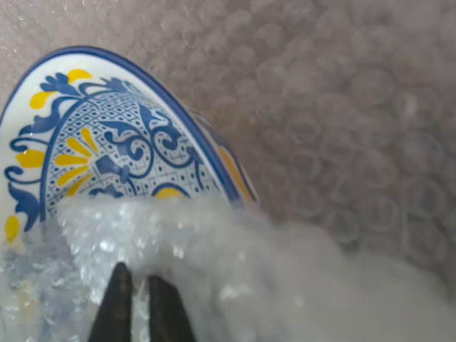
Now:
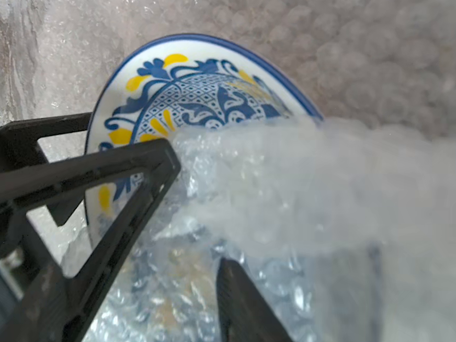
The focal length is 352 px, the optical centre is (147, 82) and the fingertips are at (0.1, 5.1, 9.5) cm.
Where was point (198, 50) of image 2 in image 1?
[101, 68]
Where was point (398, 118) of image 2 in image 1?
[343, 161]
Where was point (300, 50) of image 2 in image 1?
[238, 64]
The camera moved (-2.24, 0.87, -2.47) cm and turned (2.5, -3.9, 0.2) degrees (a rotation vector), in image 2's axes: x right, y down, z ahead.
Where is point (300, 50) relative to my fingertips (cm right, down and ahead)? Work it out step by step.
Same point in image 1: (238, 64)
Lens distortion: small
With the camera's turn undone = (238, 64) rotated by (-2.5, 3.9, -0.2) degrees = (264, 79)
Parallax in x = 264 - 300 = -36 px
Pixels from centre = 264 - 147 = 117 px
Depth = (focal length · move right - pixels from centre · move ahead) / parallax = (352 · (-2.24) - 117 · (-2.47)) / (-36) = (-788.48 - (-288.99)) / (-36) = -499.49 / (-36) = 13.9 cm
Right of the camera = (x - centre x) · depth / focal length = (300 - 147) · 13.9 / 352 = 6.0 cm
Down from the camera = (y - centre y) · depth / focal length = (50 - 82) · 13.9 / 352 = -1.3 cm
From the fingertips = (right, down, depth) - fingertips = (6.0, -1.3, 13.9) - (0.1, 5.1, 9.5) = (5.9, -6.4, 4.4) cm
Would the fingertips close on that exact spot? no
